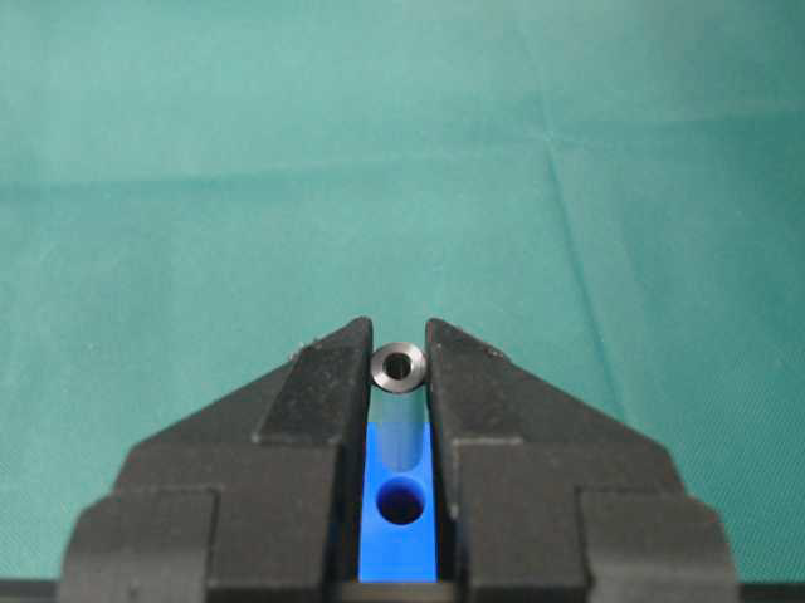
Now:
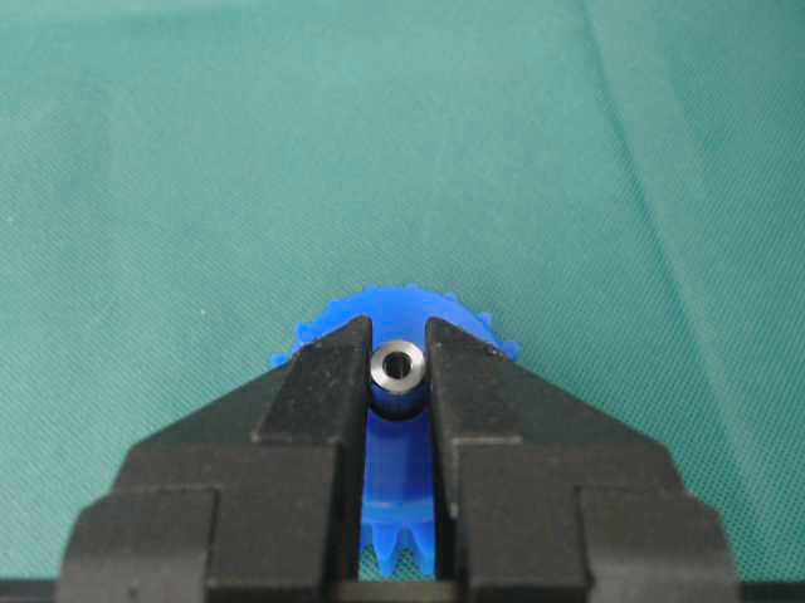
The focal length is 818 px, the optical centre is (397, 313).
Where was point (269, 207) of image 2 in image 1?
[299, 341]
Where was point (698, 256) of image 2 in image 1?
[642, 390]
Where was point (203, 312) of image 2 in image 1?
hidden
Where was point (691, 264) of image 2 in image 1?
[636, 396]
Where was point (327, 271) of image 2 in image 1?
hidden
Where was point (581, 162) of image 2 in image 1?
[550, 309]
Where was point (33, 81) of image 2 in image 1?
[110, 230]
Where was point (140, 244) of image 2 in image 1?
[194, 369]
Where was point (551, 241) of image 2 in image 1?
hidden
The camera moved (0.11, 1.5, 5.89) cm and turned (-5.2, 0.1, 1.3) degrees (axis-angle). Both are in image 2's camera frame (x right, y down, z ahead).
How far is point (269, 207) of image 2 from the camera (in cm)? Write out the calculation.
In image 1: (299, 341)
Lens distortion: small
With the camera's turn undone = (299, 341) rotated by (5.2, -0.1, -1.3) degrees = (297, 269)
Parallax in y = 269 - 207 = 62 px
Pixels from centre = 269 - 313 = -44 px
Depth = (focal length × move down - pixels from centre × move ahead) / parallax = (818 × 1.5 - (-44) × 5.89) / 62 = (1227 - (-259.16)) / 62 = 1486.16 / 62 = 24.0 cm
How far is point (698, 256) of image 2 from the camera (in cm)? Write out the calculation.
In image 1: (642, 390)
Lens distortion: small
With the camera's turn undone = (642, 390) rotated by (5.2, -0.1, -1.3) degrees = (640, 310)
Parallax in x = 640 - 698 = -58 px
Pixels from centre = 640 - 397 = 243 px
Depth = (focal length × move right - pixels from centre × move ahead) / parallax = (818 × 0.11 - 243 × 5.89) / (-58) = (89.98 - 1431.27) / (-58) = -1341.29 / (-58) = 23.1 cm
